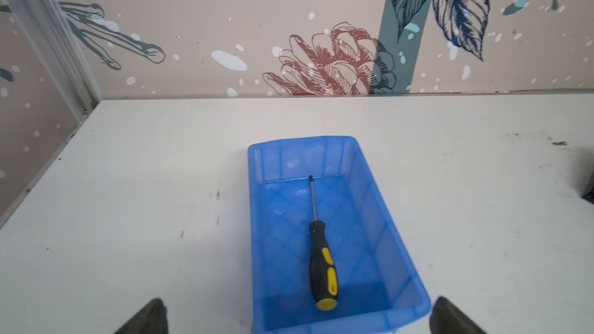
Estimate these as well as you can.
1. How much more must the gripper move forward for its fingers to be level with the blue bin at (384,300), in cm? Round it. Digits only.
11
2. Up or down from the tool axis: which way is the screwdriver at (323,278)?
down
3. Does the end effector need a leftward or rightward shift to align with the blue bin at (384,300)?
right
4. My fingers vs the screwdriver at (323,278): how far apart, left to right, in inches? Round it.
right by 1
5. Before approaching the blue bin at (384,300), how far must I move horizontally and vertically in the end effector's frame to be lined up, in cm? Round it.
right by 9, down by 14
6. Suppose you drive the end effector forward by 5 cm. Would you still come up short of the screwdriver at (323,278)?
yes
